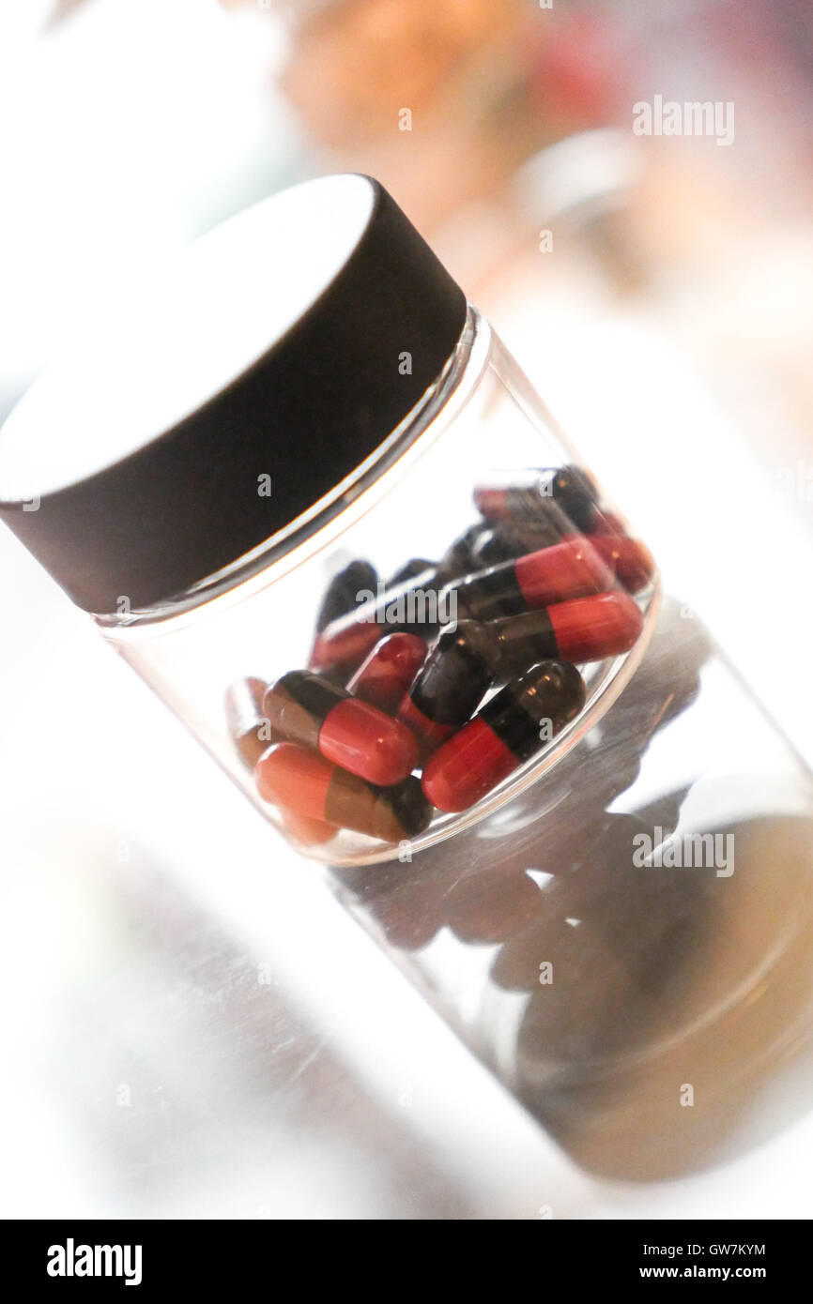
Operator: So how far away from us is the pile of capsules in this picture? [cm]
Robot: 18.2 cm.
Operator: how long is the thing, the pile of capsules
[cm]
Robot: 4.5 cm.
